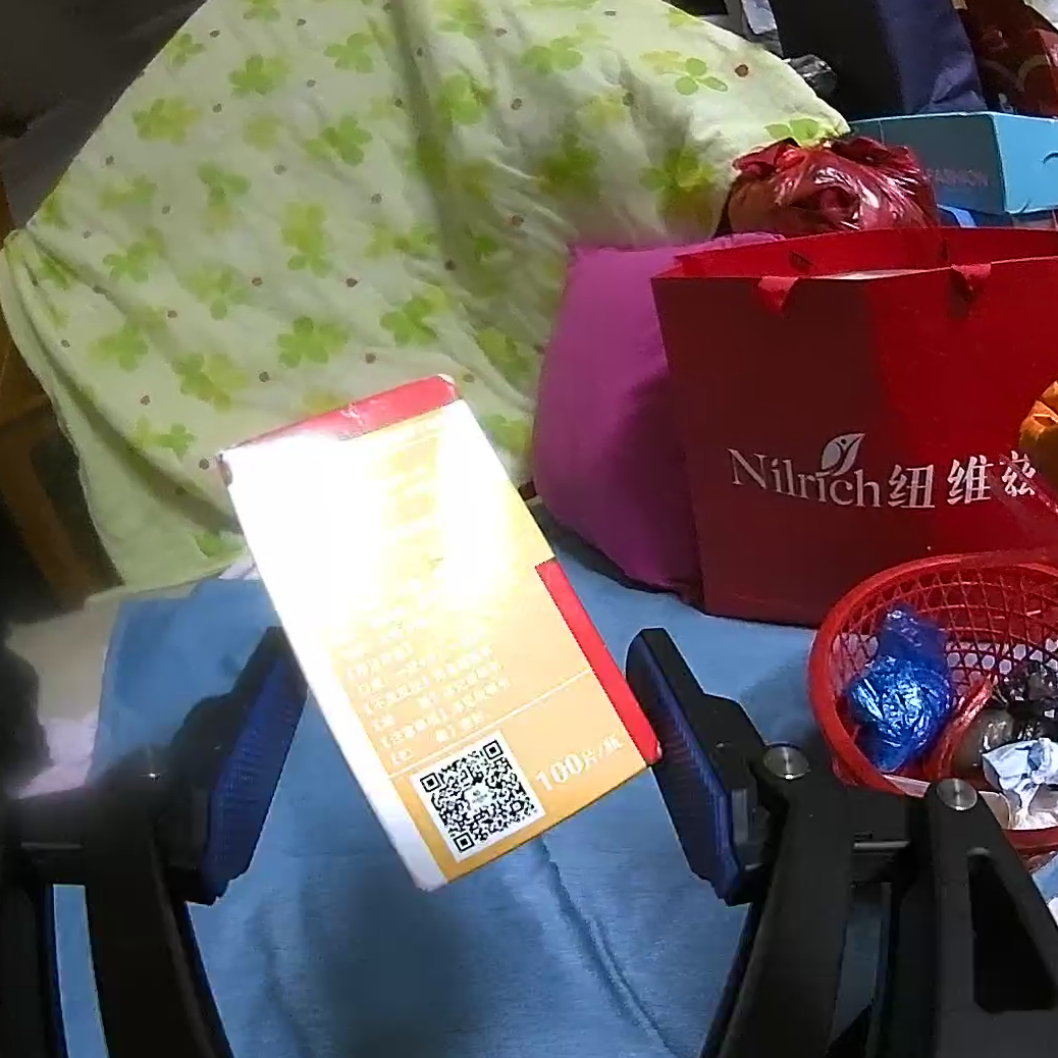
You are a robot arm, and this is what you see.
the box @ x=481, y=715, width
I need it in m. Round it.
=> 0.04 metres
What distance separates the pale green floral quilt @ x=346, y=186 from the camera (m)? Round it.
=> 1.05 metres
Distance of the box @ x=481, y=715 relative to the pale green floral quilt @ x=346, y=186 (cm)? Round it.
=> 114 centimetres
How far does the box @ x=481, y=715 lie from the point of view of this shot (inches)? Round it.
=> 4 inches
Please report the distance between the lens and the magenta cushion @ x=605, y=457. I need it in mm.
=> 636 millimetres
